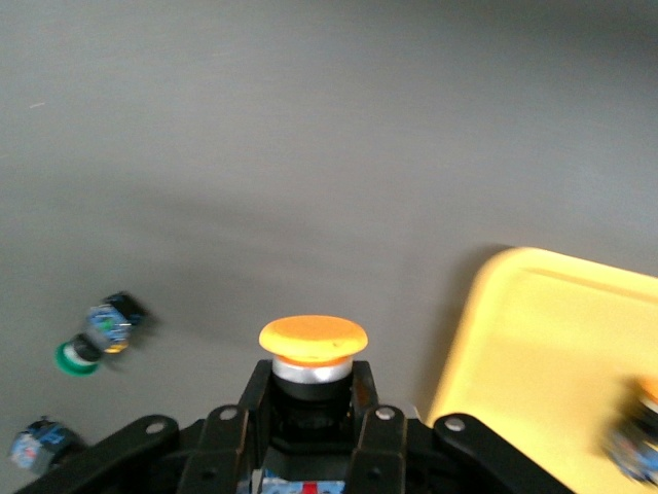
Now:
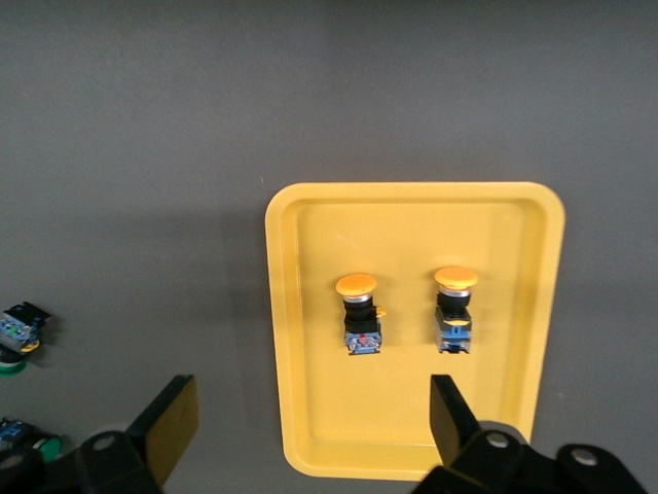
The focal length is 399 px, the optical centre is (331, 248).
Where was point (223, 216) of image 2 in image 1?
[410, 256]
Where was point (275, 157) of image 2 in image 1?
[499, 206]
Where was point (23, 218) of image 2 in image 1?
[158, 194]
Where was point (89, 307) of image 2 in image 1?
[200, 317]
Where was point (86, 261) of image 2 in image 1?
[218, 264]
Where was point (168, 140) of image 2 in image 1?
[377, 151]
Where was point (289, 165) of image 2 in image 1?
[513, 219]
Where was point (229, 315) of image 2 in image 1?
[370, 369]
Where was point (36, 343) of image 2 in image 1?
[125, 344]
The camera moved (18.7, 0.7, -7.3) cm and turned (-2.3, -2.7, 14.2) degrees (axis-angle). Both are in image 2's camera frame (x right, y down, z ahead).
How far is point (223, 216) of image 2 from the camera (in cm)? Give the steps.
Match in image 1: (410, 256)
Lens distortion: small
With the camera's turn undone = (410, 256) rotated by (2.3, 2.7, -14.2) degrees = (427, 218)
Shift in x = 427 − 223 = 204 px
Pixels from centre = 427 − 331 = 96 px
Depth = (focal length × move right − pixels from centre × move ahead) ÷ shift = (399 × 18.7 − 96 × (-7.3)) ÷ 204 = (7461.3 − (-700.8)) ÷ 204 = 8162.1 ÷ 204 = 40.0 cm
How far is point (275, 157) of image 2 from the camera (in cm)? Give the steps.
Match in image 1: (499, 206)
Lens distortion: small
With the camera's turn undone = (499, 206) rotated by (2.3, 2.7, -14.2) degrees = (505, 145)
Shift in x = 505 − 275 = 230 px
Pixels from centre = 505 − 331 = 174 px
Depth = (focal length × move right − pixels from centre × move ahead) ÷ shift = (399 × 18.7 − 174 × (-7.3)) ÷ 230 = (7461.3 − (-1270.2)) ÷ 230 = 8731.5 ÷ 230 = 38.0 cm
